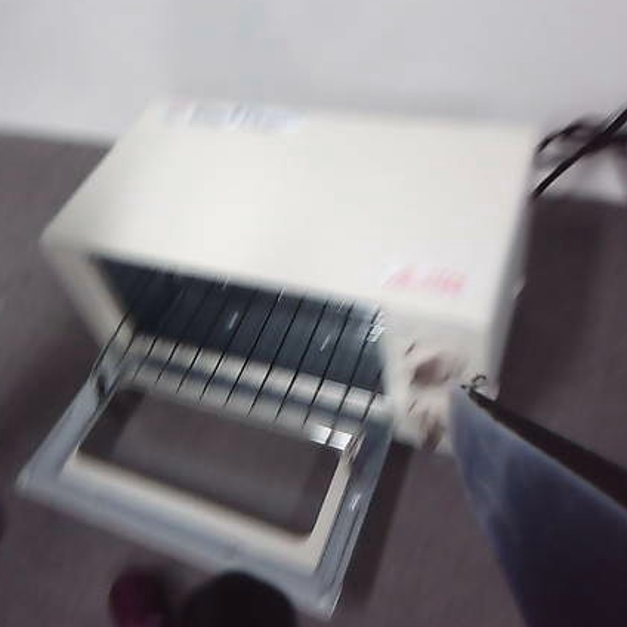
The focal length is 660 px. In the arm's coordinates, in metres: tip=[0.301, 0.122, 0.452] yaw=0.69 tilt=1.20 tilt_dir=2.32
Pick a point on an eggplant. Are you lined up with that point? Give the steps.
Eggplant: at (139, 602)
Spot straight below the gripper: below the image
Gap right in the image ≈ -0.129 m
Gap up in the image ≈ 0.127 m
Image right, in the arm's axes = (cos(yaw), sin(yaw)) = (cos(0.69), sin(0.69)) = (0.771, 0.637)
Image up, in the arm's axes = (-sin(yaw), cos(yaw)) = (-0.637, 0.771)
Move = gap right * image right + gap up * image up = -0.129 * (0.771, 0.637) + 0.127 * (-0.637, 0.771) = (-0.180, 0.016) m
Target = tip + move = (0.301, 0.122) + (-0.180, 0.016) = (0.121, 0.138) m
Distance to move = sqrt((-0.180)^2 + 0.016^2) = 0.181 m
Lined up (within 0.02 m)? 0.181 >= 0.02, so no
